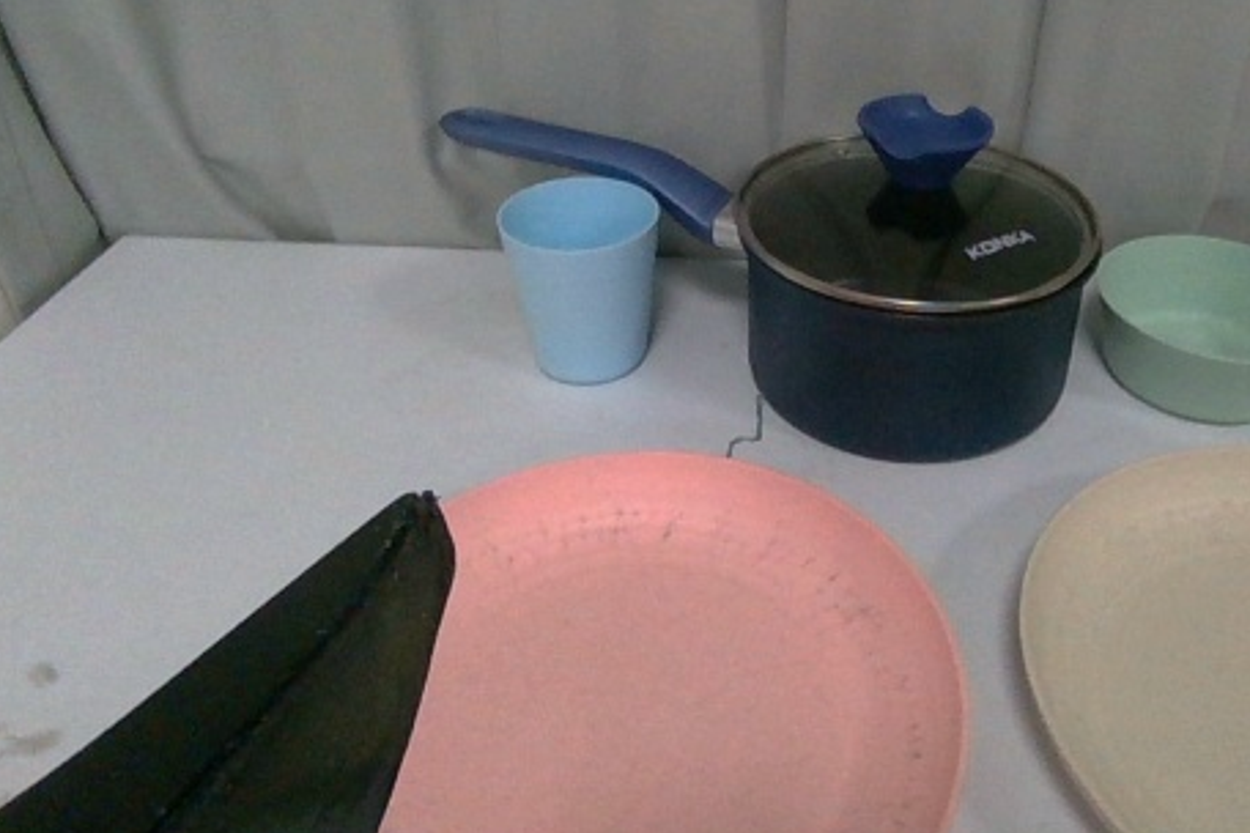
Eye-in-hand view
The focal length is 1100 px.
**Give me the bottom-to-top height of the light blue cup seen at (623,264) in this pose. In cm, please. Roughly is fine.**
9

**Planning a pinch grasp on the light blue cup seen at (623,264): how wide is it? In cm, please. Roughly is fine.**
6

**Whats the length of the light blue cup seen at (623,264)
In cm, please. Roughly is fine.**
10

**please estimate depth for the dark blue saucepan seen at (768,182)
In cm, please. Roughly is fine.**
54

